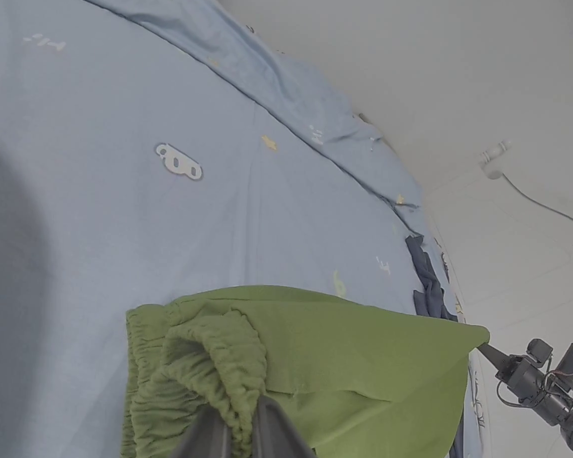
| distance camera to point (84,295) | 4.7 inches |
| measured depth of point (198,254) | 7.8 inches |
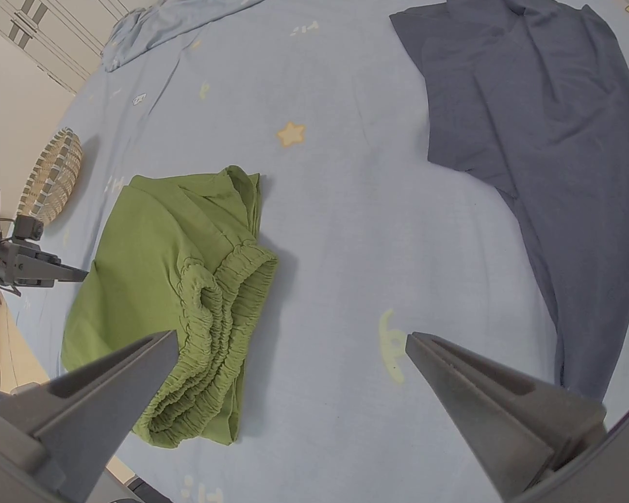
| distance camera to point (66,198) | 15.0 inches |
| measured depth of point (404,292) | 7.5 inches |
